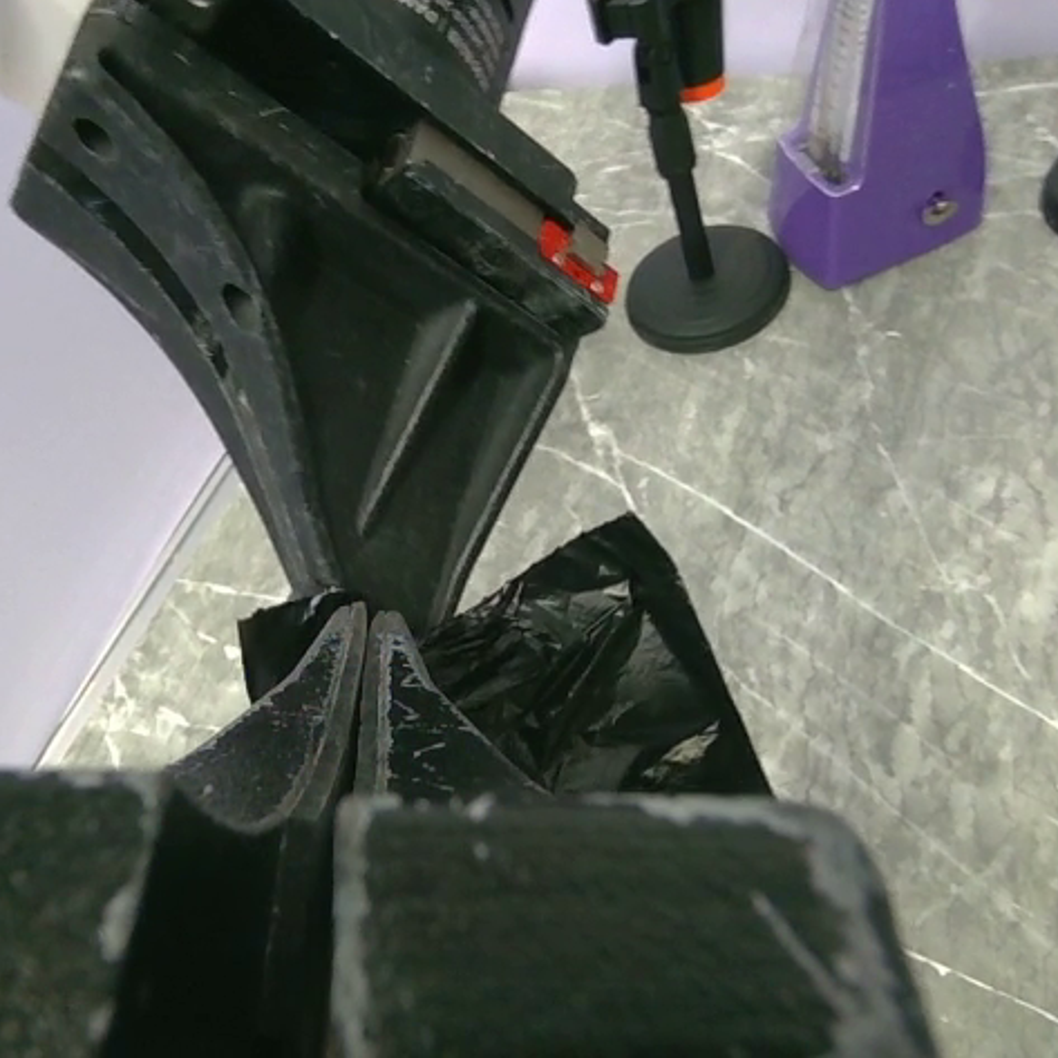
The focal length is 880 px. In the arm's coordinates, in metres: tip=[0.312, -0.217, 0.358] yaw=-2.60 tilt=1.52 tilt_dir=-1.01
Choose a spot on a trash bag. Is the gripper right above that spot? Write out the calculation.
Trash bag: pixel (582, 667)
Where the gripper would land: (712, 970)
Error right in the picture ≈ 0.027 m (measured parallel to the ground, though from here the point appears left of the landing spot)
Error up in the picture ≈ 0.005 m
Picture right, in the arm's axes = (cos(yaw), sin(yaw)) = (cos(-2.60), sin(-2.60)) = (-0.857, -0.516)
Picture up, in the arm's axes = (-sin(yaw), cos(yaw)) = (0.516, -0.857)
Move = error right * picture right + error up * picture up = 0.027 * (-0.857, -0.516) + 0.005 * (0.516, -0.857) = (-0.021, -0.018) m
Target = tip + move = (0.312, -0.217) + (-0.021, -0.018) = (0.291, -0.235) m
Length of the move = sqrt((-0.021)^2 + (-0.018)^2) = 0.028 m
Lined up (within 0.02 m)? 0.028 >= 0.02, so no
